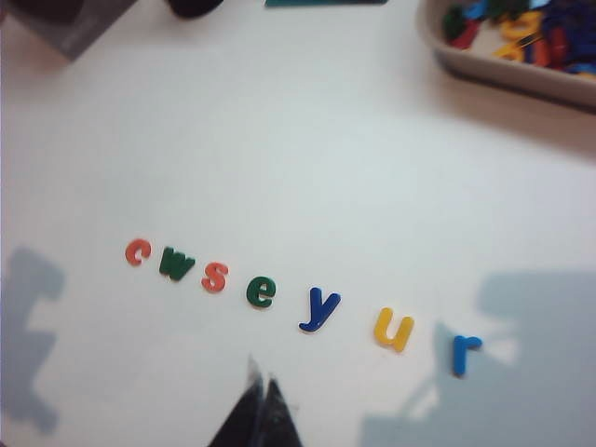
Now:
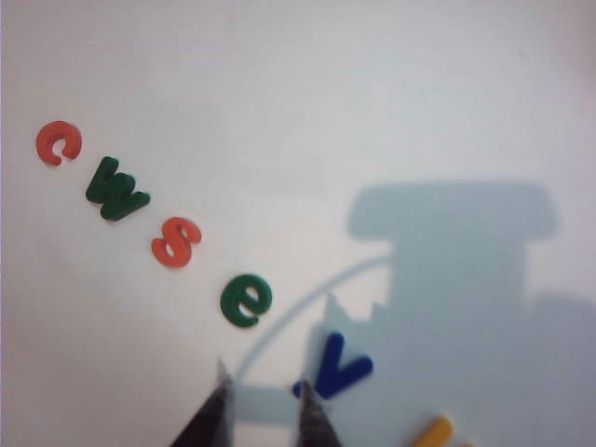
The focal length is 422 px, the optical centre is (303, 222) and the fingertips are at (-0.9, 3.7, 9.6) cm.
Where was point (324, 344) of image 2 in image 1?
[310, 297]
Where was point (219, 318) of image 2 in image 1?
[248, 308]
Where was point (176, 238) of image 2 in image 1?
[214, 275]
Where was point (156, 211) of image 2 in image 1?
[200, 266]
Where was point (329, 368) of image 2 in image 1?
[315, 308]
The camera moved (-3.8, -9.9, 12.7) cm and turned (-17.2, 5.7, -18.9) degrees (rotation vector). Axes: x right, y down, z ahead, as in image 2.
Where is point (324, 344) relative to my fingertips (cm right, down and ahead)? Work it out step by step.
Same point in image 1: (310, 297)
Lens distortion: small
Without the rotation = (310, 297) rotated by (17.2, -5.7, 18.9) degrees = (265, 163)
Shift in y = 163 - 344 = -181 px
Pixels from centre = 163 - 222 = -59 px
Depth = (focal length × move down - pixels from centre × move ahead) / shift = (422 × (-9.9) - (-59) × 12.7) / (-181) = (-4177.8 - (-749.3)) / (-181) = -3428.5 / (-181) = 18.9 cm
Right of the camera = (x - centre x) × depth / focal length = (324 - 303) × 18.9 / 422 = 0.9 cm
Down from the camera = (y - centre y) × depth / focal length = (344 - 222) × 18.9 / 422 = 5.5 cm
From the fingertips = (right, down, depth) - fingertips = (0.9, 5.5, 18.9) - (-0.9, 3.7, 9.6) = (1.8, 1.8, 9.3) cm
Is that point where the fingertips would close? no
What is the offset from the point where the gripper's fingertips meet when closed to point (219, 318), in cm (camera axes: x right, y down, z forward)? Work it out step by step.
Same point in image 1: (248, 308)
Lens distortion: small
Without the rotation = (248, 308) rotated by (17.2, -5.7, 18.9) degrees = (201, 153)
Shift in y = 153 - 318 = -165 px
Pixels from centre = 153 - 222 = -69 px
Depth = (focal length × move down - pixels from centre × move ahead) / shift = (422 × (-9.9) - (-69) × 12.7) / (-165) = (-4177.8 - (-876.3)) / (-165) = -3301.5 / (-165) = 20.0 cm
Right of the camera = (x - centre x) × depth / focal length = (219 - 303) × 20.0 / 422 = -4.0 cm
Down from the camera = (y - centre y) × depth / focal length = (318 - 222) × 20.0 / 422 = 4.5 cm
From the fingertips = (right, down, depth) - fingertips = (-4.0, 4.5, 20.0) - (-0.9, 3.7, 9.6) = (-3.1, 0.8, 10.4) cm
Is that point where the fingertips would close? no
